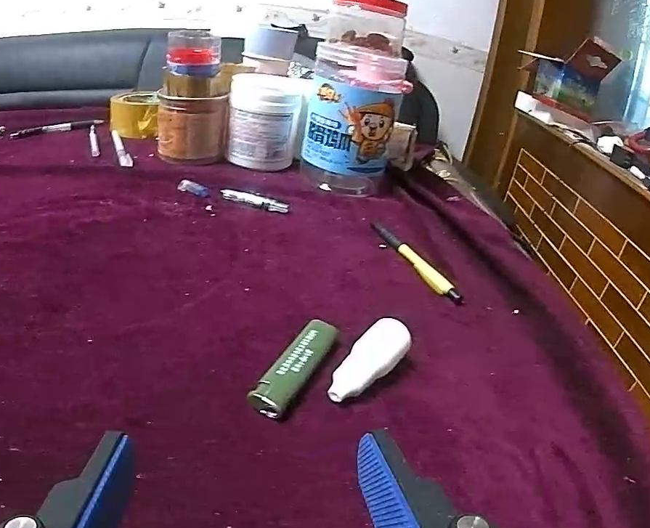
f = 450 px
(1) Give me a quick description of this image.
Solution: A gripper's two blue-padded jaws face a table with a dark purple-red cloth, with a green lighter, a small white bottle-shaped object and pens on it, and jars and tape towards the back.
(2) Work out how far the green lighter at (291, 367) is from the camera's viewpoint. Tell me briefly.
Solution: Roughly 0.240 m.
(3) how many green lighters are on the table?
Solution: There is one green lighter.
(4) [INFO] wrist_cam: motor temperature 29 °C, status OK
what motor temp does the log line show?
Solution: 29 °C
(5) what depth is the yellow pen at (417, 264) at
Tell me briefly.
Solution: Around 0.384 m.
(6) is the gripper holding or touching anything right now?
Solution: No, the jaws are open and empty.
(7) Which one is closer to the lens, the point at (370, 367) or the dark red cloth at (159, 296), in this image? Tell me briefly.
Solution: Going with the point at (370, 367).
